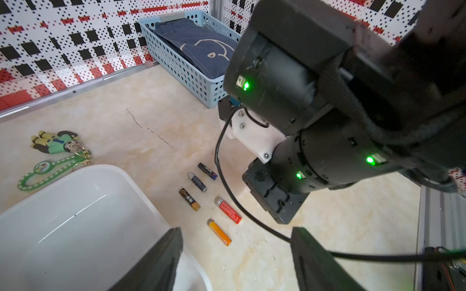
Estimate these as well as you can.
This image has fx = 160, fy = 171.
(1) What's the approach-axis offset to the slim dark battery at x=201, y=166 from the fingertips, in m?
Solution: 0.198 metres
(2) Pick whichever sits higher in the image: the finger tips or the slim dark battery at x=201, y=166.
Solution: The slim dark battery at x=201, y=166
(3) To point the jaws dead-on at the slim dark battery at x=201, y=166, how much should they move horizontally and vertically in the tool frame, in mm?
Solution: Left: 64 millimetres, down: 88 millimetres
